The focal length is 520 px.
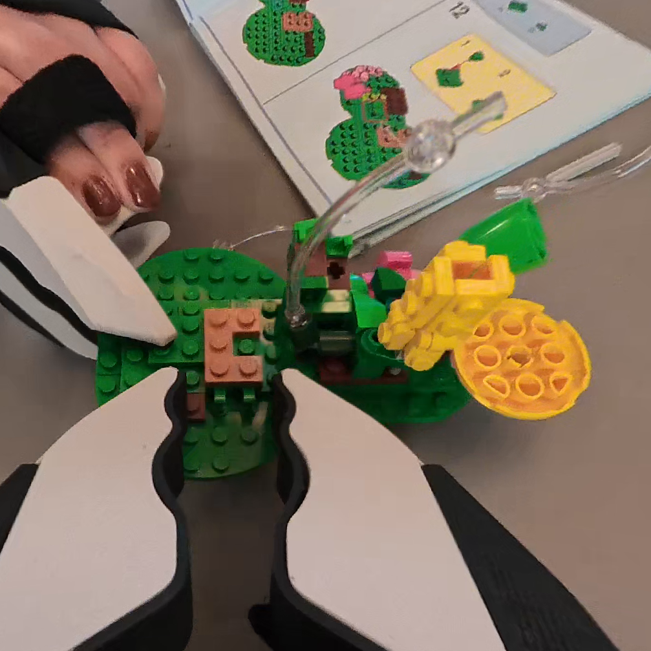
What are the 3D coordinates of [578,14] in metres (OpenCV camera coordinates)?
(0.093, -0.116, 0.246)

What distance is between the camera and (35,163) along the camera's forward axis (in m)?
0.140

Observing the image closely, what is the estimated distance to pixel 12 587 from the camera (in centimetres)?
6.0

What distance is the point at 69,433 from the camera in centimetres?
9.2

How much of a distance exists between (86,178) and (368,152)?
0.383ft

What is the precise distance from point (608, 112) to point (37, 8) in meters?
0.201

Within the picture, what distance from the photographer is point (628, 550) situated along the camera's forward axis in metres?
0.135

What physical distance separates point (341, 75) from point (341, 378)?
0.167 m

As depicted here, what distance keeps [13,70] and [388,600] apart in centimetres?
18.5

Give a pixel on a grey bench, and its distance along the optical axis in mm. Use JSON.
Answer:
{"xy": [620, 527], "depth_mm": 139}

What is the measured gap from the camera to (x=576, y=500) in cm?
14.4

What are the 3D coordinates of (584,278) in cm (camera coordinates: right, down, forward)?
(7.6, -1.1, 18.0)

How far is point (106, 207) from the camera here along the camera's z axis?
15.3cm

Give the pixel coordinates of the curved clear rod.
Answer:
(352, 198)

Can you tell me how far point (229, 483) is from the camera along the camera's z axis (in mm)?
162

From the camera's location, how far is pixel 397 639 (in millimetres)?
62
